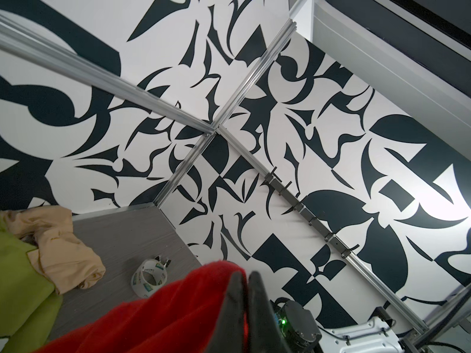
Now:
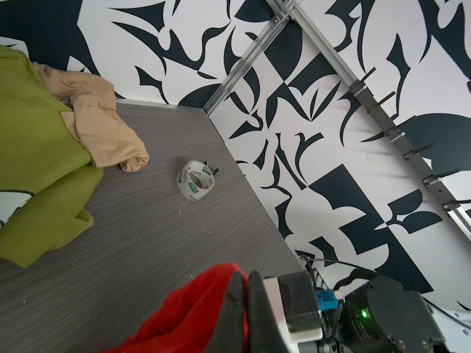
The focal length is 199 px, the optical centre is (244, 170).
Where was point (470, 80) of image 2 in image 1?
[332, 169]
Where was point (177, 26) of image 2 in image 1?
[129, 155]
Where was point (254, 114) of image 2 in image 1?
[199, 201]
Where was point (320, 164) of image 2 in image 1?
[257, 236]
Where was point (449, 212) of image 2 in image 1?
[346, 258]
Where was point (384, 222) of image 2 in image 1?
[311, 275]
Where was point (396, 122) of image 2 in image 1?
[299, 199]
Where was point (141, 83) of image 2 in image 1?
[95, 199]
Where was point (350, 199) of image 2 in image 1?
[284, 261]
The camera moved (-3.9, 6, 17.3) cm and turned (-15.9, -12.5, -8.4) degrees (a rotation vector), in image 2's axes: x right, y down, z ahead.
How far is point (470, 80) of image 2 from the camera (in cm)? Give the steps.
Same point in image 1: (332, 169)
Lens distortion: small, but non-square pixels can throw off triangulation
Depth by eye ≈ 47.9 cm
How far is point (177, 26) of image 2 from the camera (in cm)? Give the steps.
Same point in image 1: (129, 155)
Lens distortion: small, but non-square pixels can throw off triangulation
Depth by eye ≈ 49.3 cm
